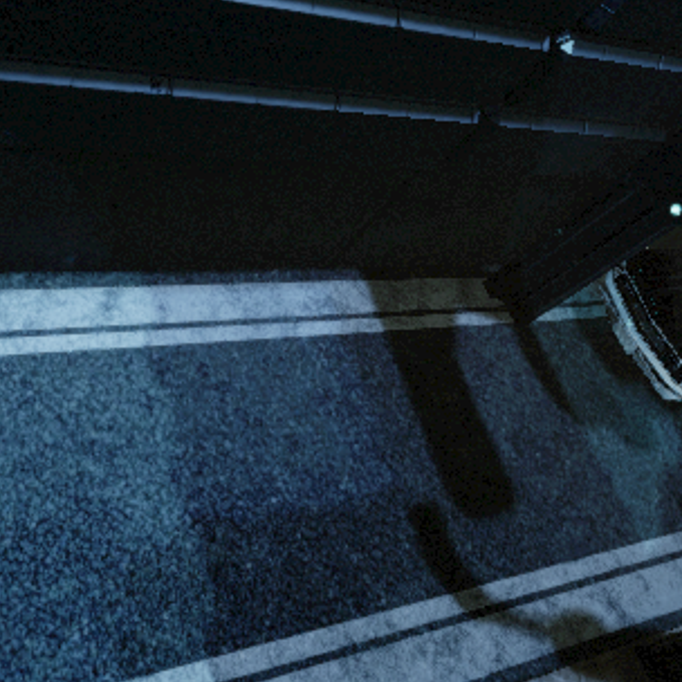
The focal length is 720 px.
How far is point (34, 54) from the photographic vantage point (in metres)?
4.14

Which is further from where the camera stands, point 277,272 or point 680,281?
point 680,281

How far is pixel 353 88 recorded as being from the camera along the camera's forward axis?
5604mm

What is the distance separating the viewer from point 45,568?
6059 millimetres

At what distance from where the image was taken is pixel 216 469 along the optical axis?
7.24 meters

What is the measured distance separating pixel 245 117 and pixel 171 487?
3.53m

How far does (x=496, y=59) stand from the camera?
19.3ft

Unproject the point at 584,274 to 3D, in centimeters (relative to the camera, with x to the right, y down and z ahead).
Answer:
(289, -89, 949)

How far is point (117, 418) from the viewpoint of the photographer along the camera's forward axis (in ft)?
22.6

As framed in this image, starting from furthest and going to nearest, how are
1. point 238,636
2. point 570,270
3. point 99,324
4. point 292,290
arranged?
point 570,270 → point 292,290 → point 99,324 → point 238,636

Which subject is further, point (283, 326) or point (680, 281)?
point (680, 281)

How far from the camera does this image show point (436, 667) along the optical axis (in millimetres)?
7619

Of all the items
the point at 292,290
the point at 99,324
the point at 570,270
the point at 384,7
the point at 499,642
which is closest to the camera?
the point at 384,7

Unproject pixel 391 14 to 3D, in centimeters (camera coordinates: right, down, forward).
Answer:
(38, -237, 504)

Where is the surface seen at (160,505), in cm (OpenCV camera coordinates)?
(-168, 148, 679)

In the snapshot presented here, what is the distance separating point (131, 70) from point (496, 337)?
6655mm

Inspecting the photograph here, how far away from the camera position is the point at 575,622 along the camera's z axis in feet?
28.5

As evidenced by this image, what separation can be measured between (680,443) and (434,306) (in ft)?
12.4

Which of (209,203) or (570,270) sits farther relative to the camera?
(570,270)

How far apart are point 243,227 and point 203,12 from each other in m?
3.33

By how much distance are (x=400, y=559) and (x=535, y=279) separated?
4159mm

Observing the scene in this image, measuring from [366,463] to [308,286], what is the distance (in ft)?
6.99

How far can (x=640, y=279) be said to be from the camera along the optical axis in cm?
968
